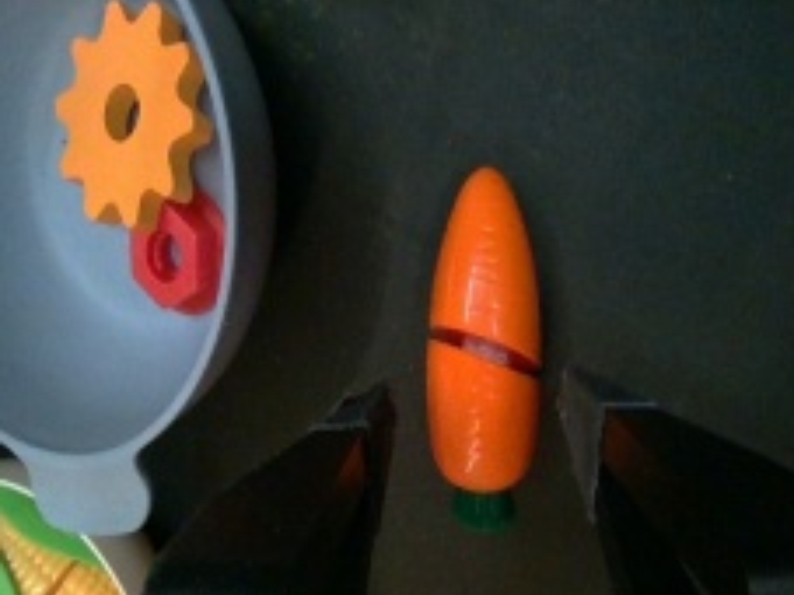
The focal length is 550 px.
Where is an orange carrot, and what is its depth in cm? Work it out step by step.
Position in the image: (487, 323)
Endpoints: (428, 344), (540, 344)
Size in pixels = 540 - 428 = 112 px
Actual size ~ 3.3 cm
Depth = focal length * actual size / size in pixels = 550 * 3.3 / 112 = 16.2 cm
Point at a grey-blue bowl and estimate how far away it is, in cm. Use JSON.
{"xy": [71, 274], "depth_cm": 19.5}
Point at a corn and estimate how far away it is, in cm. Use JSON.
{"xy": [40, 582], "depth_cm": 19.1}
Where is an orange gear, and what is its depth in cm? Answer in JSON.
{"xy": [134, 106], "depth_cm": 17.5}
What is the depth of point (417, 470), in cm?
19.3
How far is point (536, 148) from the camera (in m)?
0.170
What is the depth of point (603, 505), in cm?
12.2
